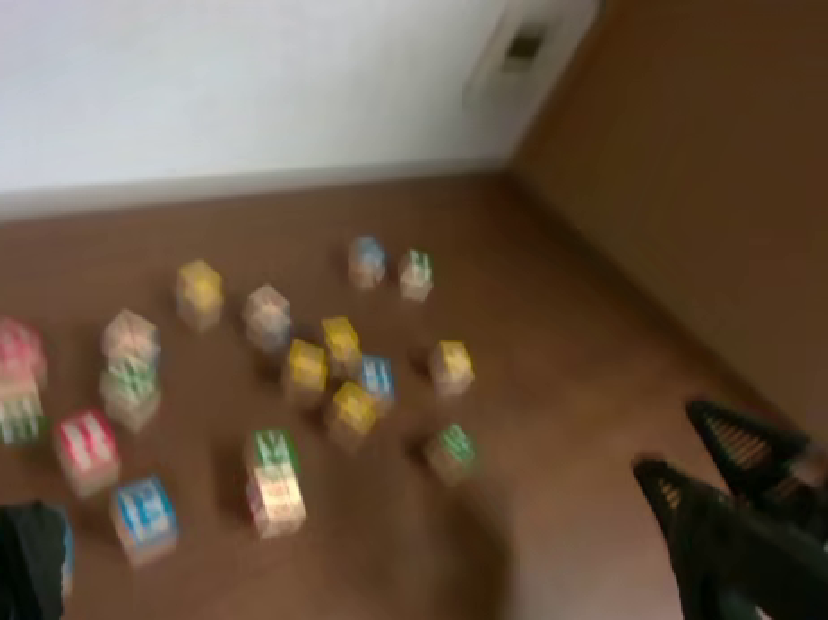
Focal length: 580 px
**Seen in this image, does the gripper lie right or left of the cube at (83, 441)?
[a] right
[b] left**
[a] right

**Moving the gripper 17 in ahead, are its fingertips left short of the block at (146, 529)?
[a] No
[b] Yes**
[a] No

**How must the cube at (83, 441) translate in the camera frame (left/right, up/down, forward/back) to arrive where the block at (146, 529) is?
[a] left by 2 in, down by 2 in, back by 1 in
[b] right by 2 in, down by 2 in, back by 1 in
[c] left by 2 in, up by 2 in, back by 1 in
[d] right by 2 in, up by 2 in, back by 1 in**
[b] right by 2 in, down by 2 in, back by 1 in

